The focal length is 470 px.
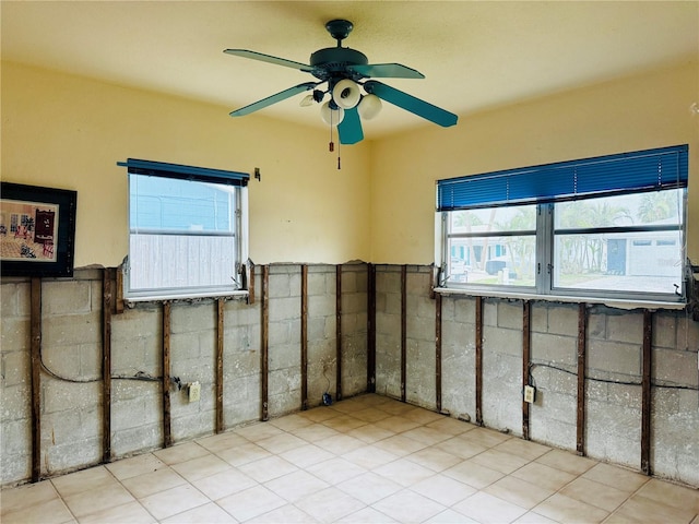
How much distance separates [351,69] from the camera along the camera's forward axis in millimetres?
2197

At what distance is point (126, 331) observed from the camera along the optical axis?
10.8 feet

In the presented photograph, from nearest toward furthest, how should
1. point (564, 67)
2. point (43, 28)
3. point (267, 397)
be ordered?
point (43, 28), point (564, 67), point (267, 397)

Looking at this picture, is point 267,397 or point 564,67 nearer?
point 564,67

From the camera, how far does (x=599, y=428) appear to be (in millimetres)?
3256

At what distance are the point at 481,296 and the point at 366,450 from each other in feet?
4.95

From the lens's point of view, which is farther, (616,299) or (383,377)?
(383,377)

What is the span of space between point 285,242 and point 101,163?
1555 mm

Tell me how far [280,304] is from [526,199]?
7.20 feet

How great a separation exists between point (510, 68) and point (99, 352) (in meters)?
3.23

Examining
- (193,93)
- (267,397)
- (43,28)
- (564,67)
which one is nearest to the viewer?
(43,28)

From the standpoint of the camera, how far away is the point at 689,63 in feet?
9.24

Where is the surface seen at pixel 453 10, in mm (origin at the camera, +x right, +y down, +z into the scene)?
(487, -1175, 2209)

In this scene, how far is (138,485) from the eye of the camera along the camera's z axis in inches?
115

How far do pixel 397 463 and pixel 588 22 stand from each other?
9.36ft

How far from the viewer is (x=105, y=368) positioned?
320 centimetres

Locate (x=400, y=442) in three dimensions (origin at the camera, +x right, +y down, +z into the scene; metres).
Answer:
(0.39, 1.38, 3.61)

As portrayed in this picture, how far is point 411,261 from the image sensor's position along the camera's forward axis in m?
4.44

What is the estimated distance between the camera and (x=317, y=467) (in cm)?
319

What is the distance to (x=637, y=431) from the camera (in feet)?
10.1

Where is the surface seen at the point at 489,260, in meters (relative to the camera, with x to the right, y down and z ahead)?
(1.16, -0.01, 3.93)

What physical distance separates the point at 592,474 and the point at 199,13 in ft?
11.6

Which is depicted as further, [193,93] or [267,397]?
[267,397]
